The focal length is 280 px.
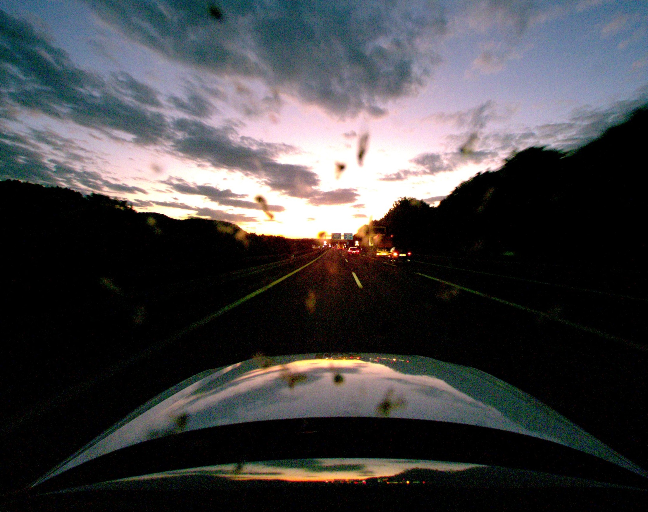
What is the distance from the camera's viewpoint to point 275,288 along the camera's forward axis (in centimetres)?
1111

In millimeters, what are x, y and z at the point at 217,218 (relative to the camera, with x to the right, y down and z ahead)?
(-4347, -1507, 11696)

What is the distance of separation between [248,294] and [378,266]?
13.7 m

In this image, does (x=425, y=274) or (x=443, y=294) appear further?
(x=425, y=274)

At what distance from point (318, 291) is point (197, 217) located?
5452 mm

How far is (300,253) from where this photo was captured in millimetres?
27927

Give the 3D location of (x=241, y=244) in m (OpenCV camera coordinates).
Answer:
(-4.14, -0.55, 14.33)

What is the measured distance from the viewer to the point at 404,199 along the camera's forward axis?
75845mm

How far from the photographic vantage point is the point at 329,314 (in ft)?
21.9

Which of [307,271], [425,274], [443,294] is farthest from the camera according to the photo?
[307,271]

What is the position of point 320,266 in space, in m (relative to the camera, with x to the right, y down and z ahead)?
(-0.32, 0.83, 23.73)

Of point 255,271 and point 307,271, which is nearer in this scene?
point 255,271

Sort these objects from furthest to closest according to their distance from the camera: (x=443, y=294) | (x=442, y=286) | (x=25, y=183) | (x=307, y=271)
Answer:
(x=25, y=183), (x=307, y=271), (x=442, y=286), (x=443, y=294)

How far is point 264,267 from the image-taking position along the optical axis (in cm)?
1445

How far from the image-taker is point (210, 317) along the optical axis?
649cm

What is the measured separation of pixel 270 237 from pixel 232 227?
8657 millimetres

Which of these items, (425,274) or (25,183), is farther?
(25,183)

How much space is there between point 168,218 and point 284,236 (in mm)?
12638

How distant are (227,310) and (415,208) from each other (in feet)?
222

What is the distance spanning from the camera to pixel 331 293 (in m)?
9.49

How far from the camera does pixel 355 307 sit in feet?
23.8

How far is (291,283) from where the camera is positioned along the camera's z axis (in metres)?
12.5

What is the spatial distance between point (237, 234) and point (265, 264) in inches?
138
